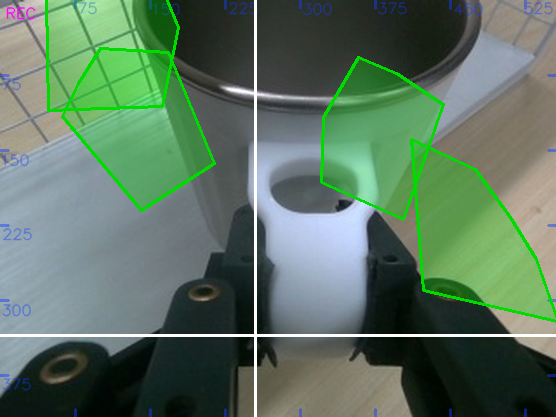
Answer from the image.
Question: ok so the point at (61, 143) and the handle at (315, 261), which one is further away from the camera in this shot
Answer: point at (61, 143)

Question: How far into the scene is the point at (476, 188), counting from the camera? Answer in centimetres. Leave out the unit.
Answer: 23.4

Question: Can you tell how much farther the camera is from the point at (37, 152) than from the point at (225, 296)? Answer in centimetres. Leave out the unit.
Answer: 15.5

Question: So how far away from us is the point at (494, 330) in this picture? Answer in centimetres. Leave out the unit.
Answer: 6.1

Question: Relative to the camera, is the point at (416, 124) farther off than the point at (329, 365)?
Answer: no

